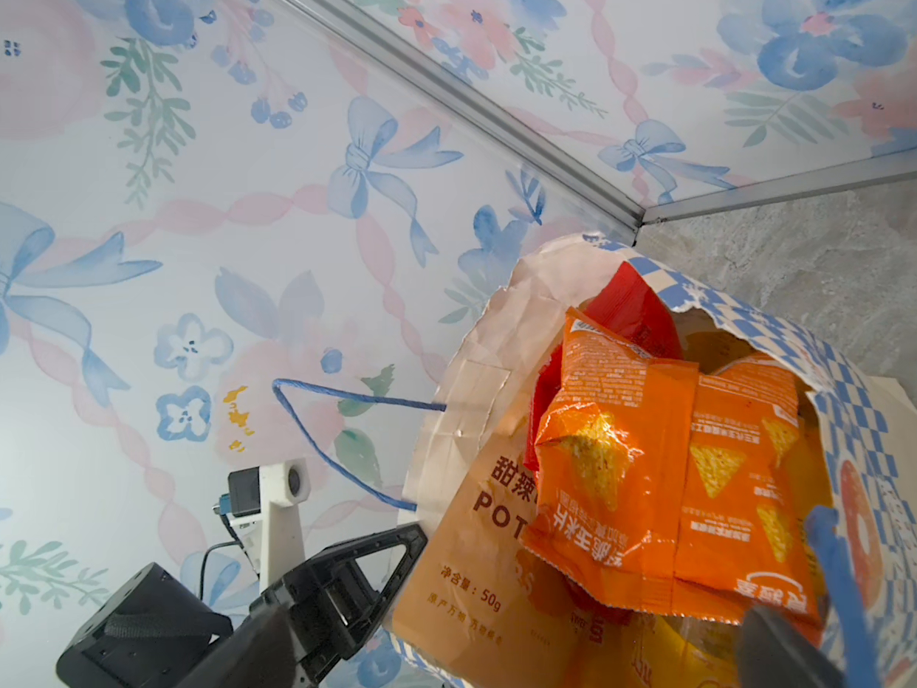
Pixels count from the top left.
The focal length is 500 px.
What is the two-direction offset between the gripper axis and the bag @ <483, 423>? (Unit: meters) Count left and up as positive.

(0.032, -0.116)

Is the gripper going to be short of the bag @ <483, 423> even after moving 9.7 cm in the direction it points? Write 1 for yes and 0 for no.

1

